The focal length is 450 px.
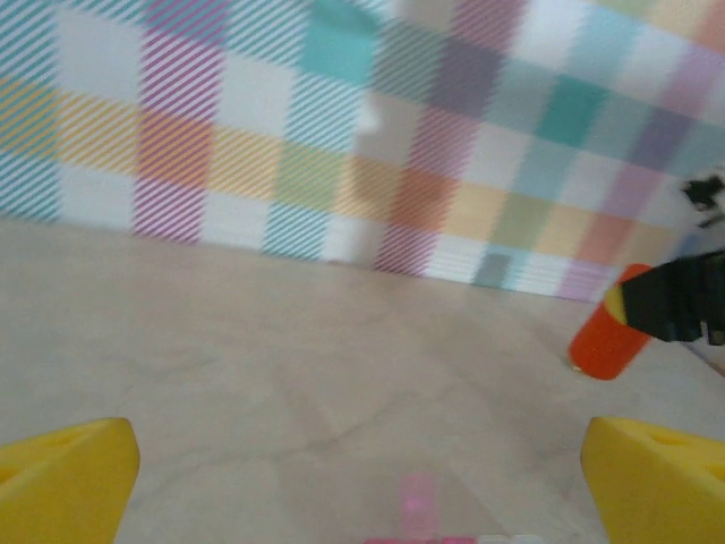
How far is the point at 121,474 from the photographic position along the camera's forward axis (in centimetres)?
8.9

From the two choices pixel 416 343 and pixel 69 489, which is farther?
pixel 416 343

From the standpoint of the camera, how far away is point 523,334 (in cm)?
64.5

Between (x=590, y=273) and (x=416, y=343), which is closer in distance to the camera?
(x=416, y=343)

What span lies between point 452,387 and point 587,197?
43.5 cm

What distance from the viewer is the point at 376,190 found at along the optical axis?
0.646m

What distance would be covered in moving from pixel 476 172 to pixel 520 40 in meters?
0.181

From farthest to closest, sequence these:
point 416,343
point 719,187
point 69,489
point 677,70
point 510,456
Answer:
point 677,70
point 416,343
point 510,456
point 719,187
point 69,489

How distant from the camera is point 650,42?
24.25 inches

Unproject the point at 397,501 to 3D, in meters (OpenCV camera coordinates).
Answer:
(0.032, 0.179, 0.348)

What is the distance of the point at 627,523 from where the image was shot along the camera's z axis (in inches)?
3.15

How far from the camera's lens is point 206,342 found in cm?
44.9

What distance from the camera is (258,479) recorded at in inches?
13.10

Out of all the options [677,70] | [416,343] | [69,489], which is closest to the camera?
[69,489]

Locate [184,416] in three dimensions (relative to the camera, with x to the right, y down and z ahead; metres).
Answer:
(-0.142, 0.118, 0.365)

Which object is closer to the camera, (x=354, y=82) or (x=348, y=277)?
(x=354, y=82)

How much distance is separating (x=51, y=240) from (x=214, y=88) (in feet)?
0.883

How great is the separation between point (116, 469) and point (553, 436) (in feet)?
1.563

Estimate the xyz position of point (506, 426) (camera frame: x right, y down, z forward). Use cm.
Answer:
(15.7, 15.9, 46.0)

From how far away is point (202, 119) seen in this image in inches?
21.85

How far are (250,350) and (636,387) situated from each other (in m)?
0.516

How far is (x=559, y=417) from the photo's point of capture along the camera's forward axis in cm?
49.8

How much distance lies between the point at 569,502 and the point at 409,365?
0.657 ft
